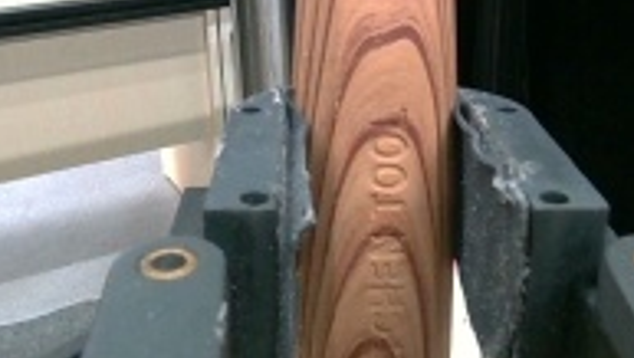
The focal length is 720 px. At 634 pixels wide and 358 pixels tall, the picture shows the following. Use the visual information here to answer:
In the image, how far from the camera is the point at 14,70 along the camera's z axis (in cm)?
166.0

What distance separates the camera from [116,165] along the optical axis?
276.6cm

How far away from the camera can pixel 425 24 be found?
9.8 cm

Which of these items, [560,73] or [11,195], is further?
[11,195]

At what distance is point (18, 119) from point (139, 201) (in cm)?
82.0

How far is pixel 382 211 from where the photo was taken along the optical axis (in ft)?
0.335

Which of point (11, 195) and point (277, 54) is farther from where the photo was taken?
point (11, 195)

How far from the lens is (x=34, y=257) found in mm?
2181

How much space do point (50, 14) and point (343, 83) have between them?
112.2 centimetres

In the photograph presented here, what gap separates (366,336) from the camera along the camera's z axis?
0.106 metres

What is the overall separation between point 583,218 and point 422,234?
0.029 m

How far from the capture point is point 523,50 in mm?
1579

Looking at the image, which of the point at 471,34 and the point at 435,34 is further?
the point at 471,34

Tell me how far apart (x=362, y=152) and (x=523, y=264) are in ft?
0.097

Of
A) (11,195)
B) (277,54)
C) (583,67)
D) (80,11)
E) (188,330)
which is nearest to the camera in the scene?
(188,330)

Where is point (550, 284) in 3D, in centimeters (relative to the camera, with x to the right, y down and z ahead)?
(2.6, 1.1, 8.1)

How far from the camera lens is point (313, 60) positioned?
0.103 meters

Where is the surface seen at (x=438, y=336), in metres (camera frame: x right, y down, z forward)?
(0.018, 0.024, 0.112)

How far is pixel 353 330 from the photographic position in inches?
4.19

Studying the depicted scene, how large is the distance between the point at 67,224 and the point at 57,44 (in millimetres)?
846

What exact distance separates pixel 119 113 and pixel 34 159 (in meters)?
0.235

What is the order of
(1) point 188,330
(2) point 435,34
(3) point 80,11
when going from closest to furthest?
(1) point 188,330 → (2) point 435,34 → (3) point 80,11

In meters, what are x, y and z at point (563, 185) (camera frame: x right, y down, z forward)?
(0.028, 0.001, 0.083)
